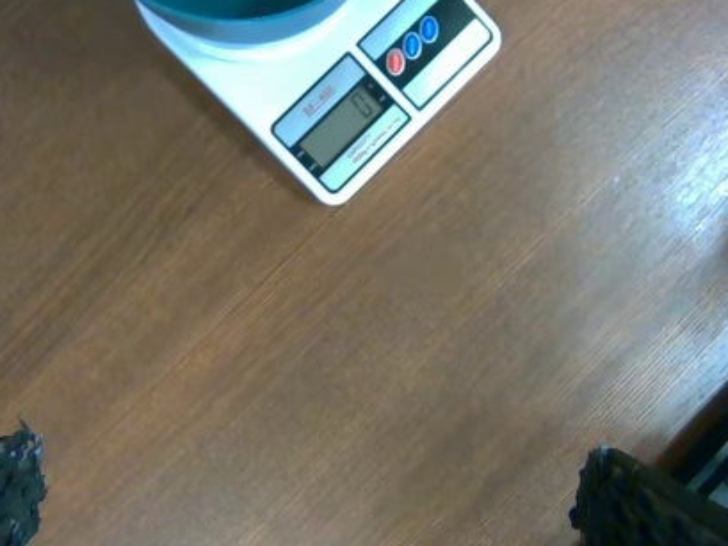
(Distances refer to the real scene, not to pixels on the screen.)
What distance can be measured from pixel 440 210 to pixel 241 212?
125 mm

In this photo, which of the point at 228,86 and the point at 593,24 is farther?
the point at 593,24

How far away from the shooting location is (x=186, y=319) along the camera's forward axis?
34.9 centimetres

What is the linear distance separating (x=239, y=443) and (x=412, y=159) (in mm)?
206

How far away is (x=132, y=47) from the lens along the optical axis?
356mm

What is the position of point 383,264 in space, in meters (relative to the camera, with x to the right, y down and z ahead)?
(0.011, -0.006, 0.362)

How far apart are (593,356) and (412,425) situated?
121 millimetres

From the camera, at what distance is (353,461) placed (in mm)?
354

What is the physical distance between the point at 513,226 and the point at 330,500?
0.20 meters

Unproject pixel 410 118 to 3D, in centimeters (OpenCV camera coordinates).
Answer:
(2.7, -9.4, 35.2)

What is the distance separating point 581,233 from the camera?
374 millimetres

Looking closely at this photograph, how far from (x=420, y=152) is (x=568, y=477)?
221mm

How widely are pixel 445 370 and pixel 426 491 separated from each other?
74 mm

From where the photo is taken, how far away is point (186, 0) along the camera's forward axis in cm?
31.9

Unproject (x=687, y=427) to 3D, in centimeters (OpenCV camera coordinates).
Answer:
(20.0, 9.6, 37.3)

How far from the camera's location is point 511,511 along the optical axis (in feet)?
1.18

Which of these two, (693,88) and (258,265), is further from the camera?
(693,88)

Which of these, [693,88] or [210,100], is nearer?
[210,100]

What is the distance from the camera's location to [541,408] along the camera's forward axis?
0.37 metres

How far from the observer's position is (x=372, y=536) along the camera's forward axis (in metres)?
0.35

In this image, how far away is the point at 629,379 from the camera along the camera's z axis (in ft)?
1.22
